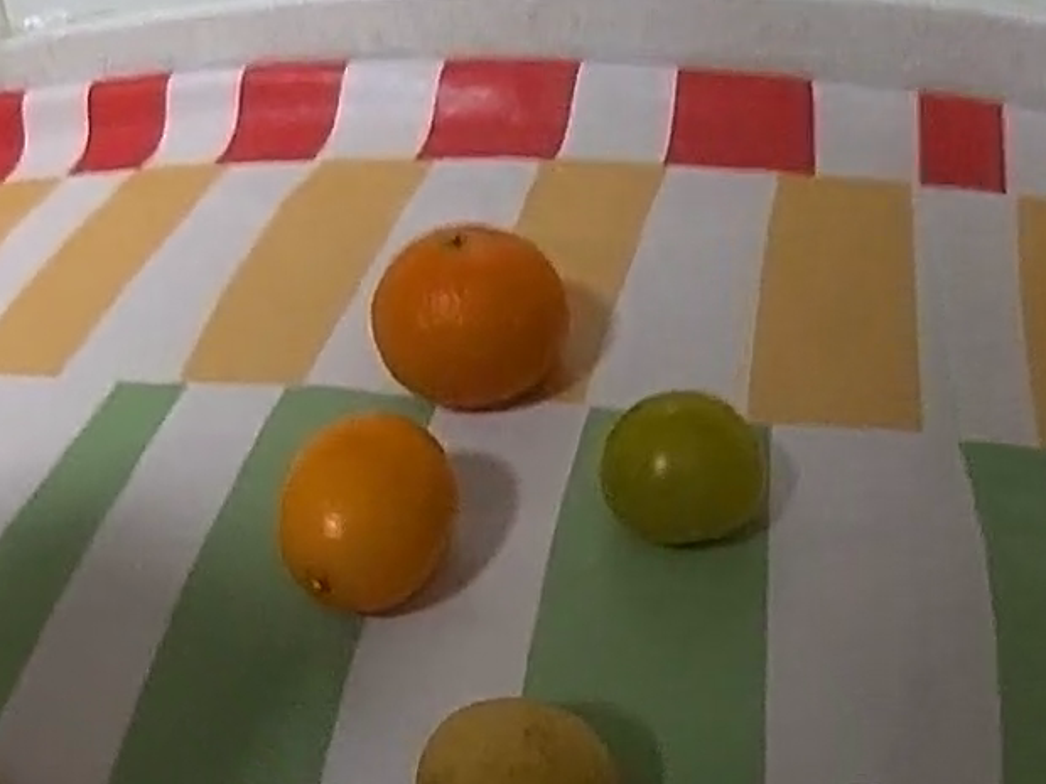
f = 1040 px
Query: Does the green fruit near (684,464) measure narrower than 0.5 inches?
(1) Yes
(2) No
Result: (2)
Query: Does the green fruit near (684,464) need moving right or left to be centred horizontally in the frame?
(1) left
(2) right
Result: (1)
